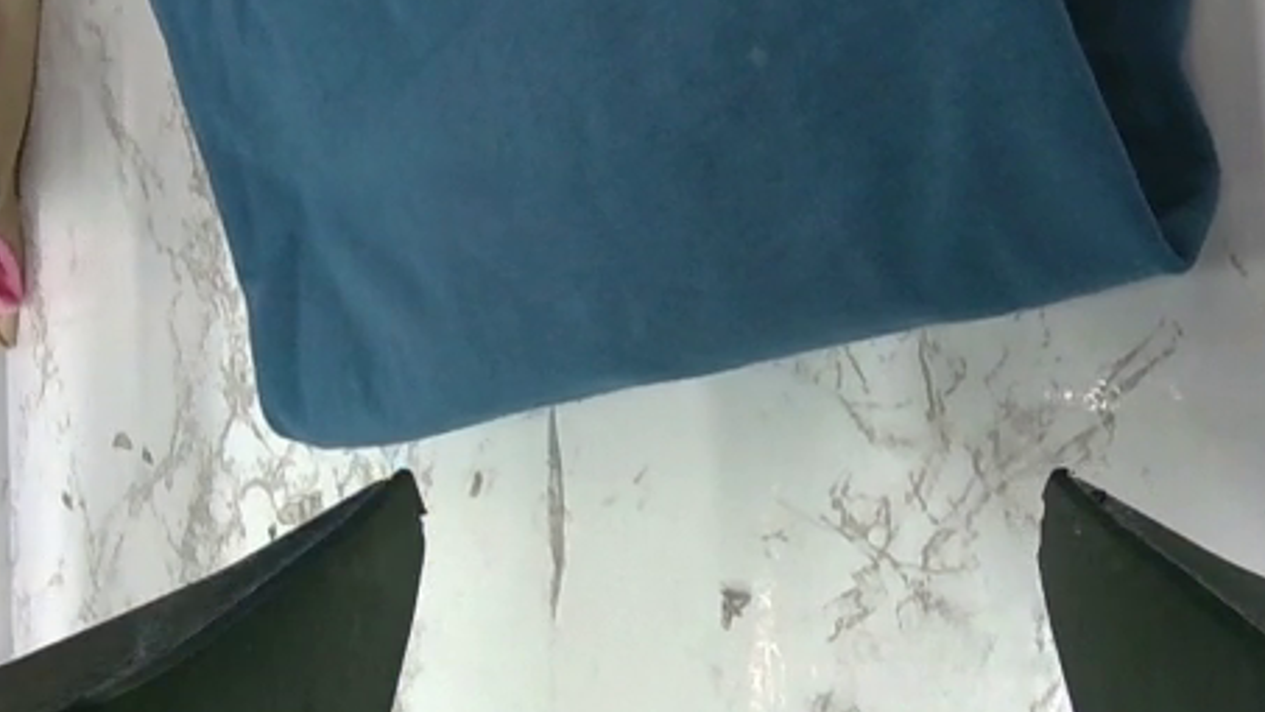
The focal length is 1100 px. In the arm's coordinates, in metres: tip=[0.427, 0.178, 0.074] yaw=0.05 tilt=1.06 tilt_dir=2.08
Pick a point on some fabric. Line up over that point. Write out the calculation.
Fabric: pixel (646, 32)
Where the gripper would land: (935, 477)
Offset right in the picture ~ -0.024 m
Offset up in the picture ~ 0.072 m
Picture right, in the arm's axes = (cos(yaw), sin(yaw)) = (cos(0.05), sin(0.05)) = (0.999, 0.050)
Picture up, in the arm's axes = (-sin(yaw), cos(yaw)) = (-0.050, 0.999)
Move = offset right * picture right + offset up * picture up = -0.024 * (0.999, 0.050) + 0.072 * (-0.050, 0.999) = (-0.028, 0.071) m
Goal = tip + move = (0.427, 0.178) + (-0.028, 0.071) = (0.399, 0.249) m
Length of the move = sqrt((-0.028)**2 + 0.071**2) = 0.076 m
Lined up already (within 0.02 m)? 0.076 >= 0.02, so no
